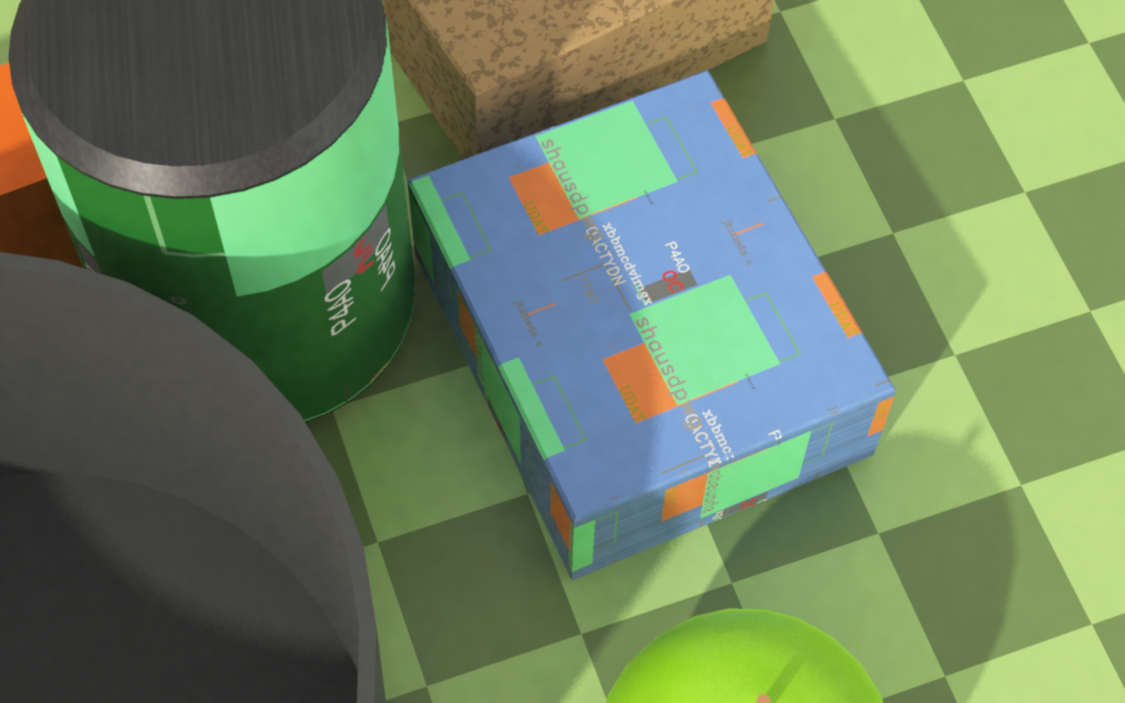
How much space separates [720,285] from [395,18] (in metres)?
0.115

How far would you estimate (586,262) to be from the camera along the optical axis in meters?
0.455

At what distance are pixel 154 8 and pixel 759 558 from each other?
182 mm

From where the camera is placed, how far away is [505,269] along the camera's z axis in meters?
0.454

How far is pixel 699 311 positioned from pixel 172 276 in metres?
0.118

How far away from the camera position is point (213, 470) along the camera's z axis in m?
0.435

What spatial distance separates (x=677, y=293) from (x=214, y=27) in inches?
4.78

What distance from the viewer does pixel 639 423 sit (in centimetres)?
43.6

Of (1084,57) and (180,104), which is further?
(1084,57)

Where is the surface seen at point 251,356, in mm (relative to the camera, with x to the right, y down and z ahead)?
(-67, 1, 436)

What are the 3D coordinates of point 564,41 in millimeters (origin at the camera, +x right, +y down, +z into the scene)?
(1, -74, 479)

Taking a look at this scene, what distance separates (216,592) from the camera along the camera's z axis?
45.0 centimetres

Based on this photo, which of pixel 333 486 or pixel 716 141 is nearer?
pixel 333 486

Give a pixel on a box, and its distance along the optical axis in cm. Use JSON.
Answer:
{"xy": [646, 322], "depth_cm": 44.8}

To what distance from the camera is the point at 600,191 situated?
1.522 ft

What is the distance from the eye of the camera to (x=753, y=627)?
0.398 metres

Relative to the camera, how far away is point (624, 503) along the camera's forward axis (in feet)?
1.408

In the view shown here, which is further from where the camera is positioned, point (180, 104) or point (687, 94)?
point (687, 94)
